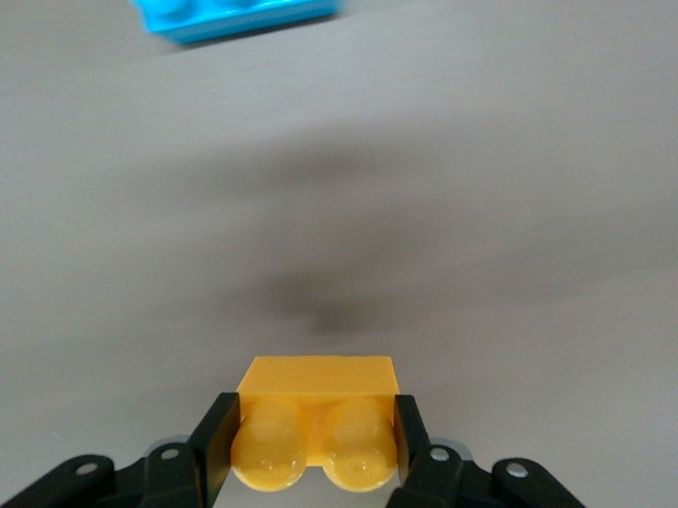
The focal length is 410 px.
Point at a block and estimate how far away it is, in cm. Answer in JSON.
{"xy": [311, 410], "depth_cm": 15.5}
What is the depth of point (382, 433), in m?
0.14
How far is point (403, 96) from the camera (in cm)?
24.3
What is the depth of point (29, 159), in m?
0.24
